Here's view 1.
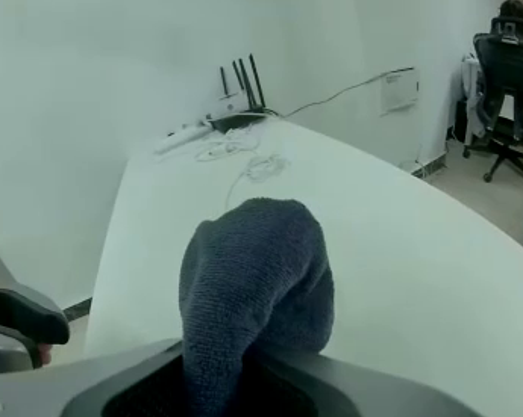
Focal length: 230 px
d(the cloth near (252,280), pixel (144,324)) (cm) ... 26
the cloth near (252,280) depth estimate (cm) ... 8
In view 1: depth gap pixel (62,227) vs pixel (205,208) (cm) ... 42
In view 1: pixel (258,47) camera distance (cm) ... 91
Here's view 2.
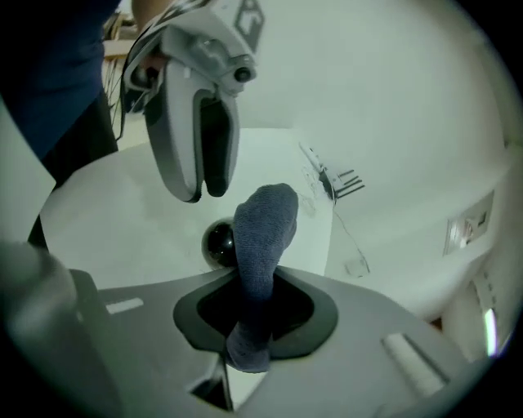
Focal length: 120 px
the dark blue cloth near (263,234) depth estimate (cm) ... 9
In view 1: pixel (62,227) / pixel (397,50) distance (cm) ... 189
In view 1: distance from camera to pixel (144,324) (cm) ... 26
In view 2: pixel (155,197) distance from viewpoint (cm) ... 17
